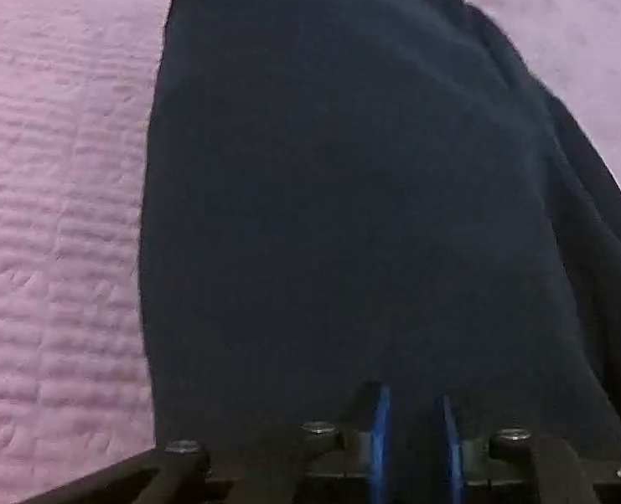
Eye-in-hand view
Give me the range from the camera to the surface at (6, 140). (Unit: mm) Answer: 291
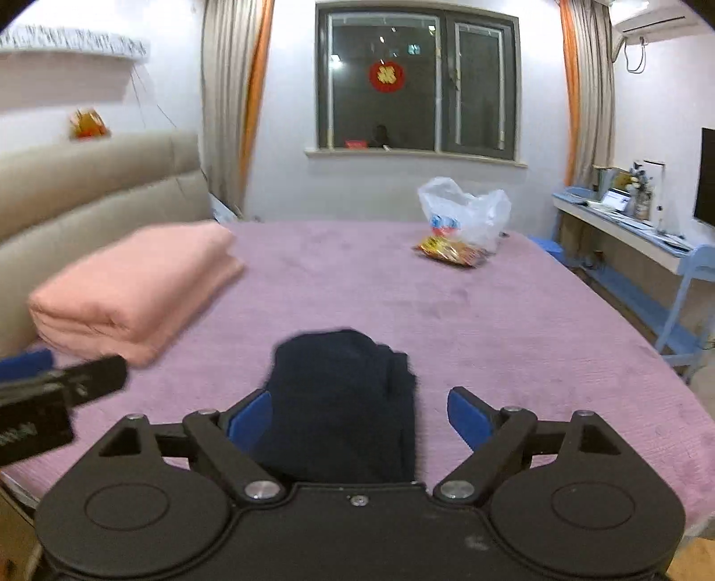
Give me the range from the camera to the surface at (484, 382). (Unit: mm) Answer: 747
